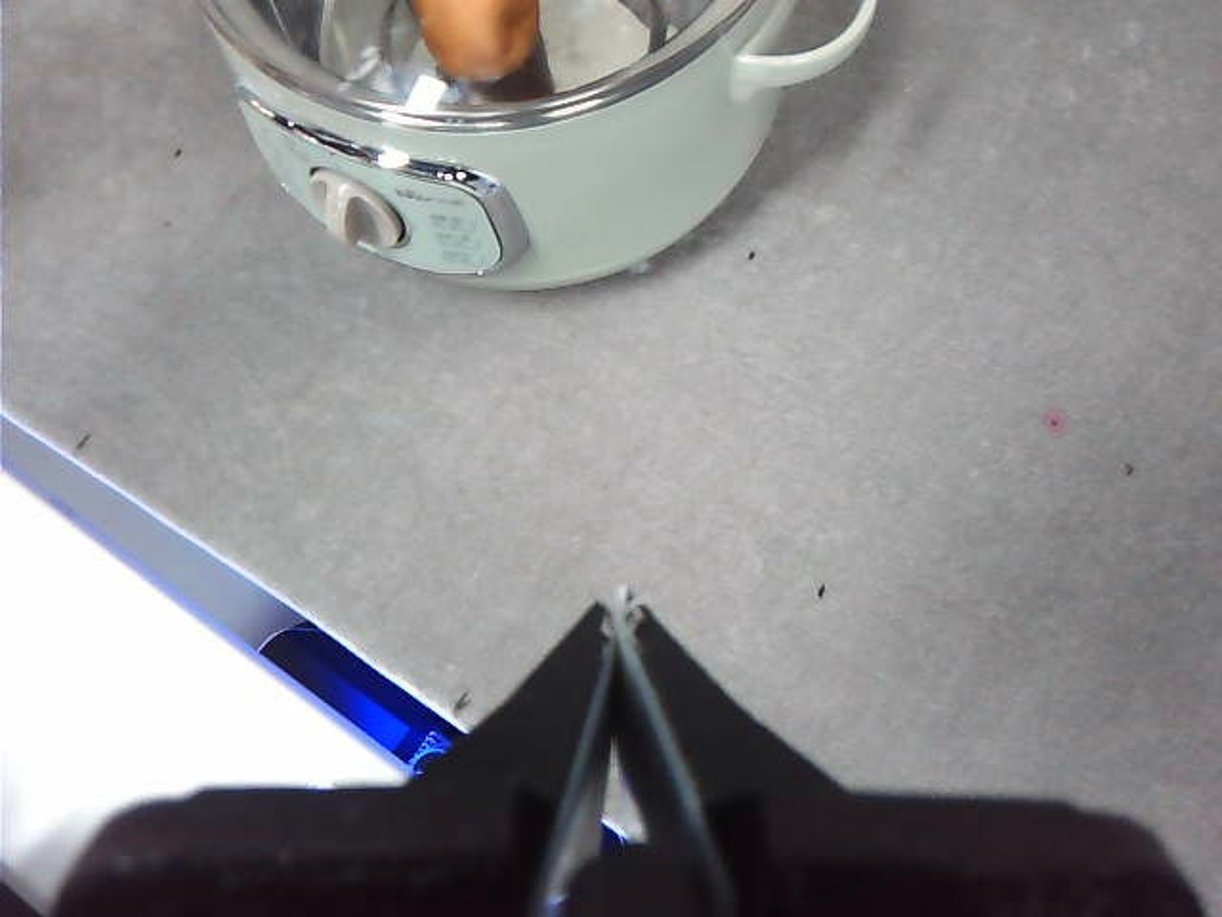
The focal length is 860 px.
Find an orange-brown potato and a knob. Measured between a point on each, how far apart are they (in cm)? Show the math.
Orange-brown potato: pixel (482, 39), depth ≈ 36.3 cm
Knob: pixel (354, 211), depth ≈ 33.3 cm
Offset in the image plane ≈ 9.2 cm
Depth offset = 36.3 − 33.3 = 3.0 cm
Distance = √(offset in the image plane² + depth offset²) = √(9.2² + 3.0²) = 9.7 cm
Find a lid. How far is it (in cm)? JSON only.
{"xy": [447, 65], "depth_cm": 37.6}
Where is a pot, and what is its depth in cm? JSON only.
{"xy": [554, 172], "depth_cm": 32.3}
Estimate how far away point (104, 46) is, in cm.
47.6
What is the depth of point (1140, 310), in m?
0.408
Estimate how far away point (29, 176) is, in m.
0.454
